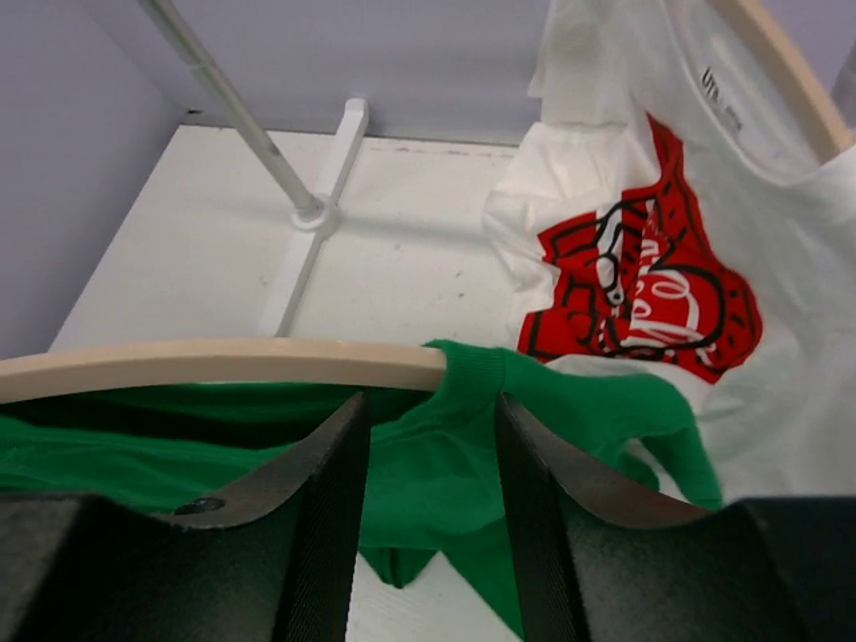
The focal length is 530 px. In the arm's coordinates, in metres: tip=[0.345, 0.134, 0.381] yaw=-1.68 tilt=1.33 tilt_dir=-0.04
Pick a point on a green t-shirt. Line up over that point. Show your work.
Green t-shirt: pixel (153, 448)
Where the gripper would land: (454, 415)
Gap right in the image ~ -0.121 m
Gap up in the image ~ -0.004 m
Image right, in the arm's axes = (cos(yaw), sin(yaw)) = (cos(-1.68), sin(-1.68)) = (-0.109, -0.994)
Image up, in the arm's axes = (-sin(yaw), cos(yaw)) = (0.994, -0.109)
Move = gap right * image right + gap up * image up = -0.121 * (-0.109, -0.994) + (-0.004) * (0.994, -0.109) = (0.009, 0.121) m
New position = tip + move = (0.345, 0.134) + (0.009, 0.121) = (0.354, 0.255) m
Distance to move = sqrt(0.009**2 + 0.121**2) = 0.121 m
Lined up before the move (within 0.02 m)? 0.121 >= 0.02, so no
